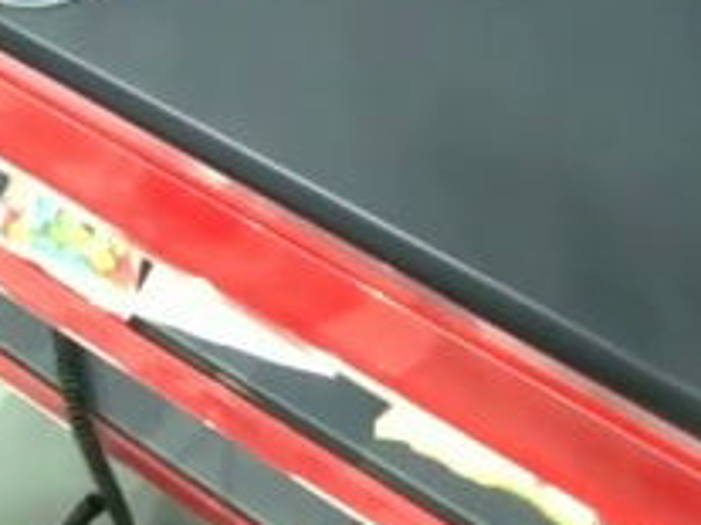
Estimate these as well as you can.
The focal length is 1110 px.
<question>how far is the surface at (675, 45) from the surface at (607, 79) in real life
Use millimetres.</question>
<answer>21</answer>
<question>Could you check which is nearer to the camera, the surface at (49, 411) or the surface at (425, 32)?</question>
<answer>surface at (425, 32)</answer>
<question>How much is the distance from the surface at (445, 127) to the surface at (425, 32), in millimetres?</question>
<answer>30</answer>
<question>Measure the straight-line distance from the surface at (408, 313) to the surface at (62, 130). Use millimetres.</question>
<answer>113</answer>
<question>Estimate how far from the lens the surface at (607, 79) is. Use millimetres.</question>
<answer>300</answer>
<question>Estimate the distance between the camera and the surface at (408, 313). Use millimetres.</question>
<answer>288</answer>
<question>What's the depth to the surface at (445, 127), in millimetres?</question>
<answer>295</answer>
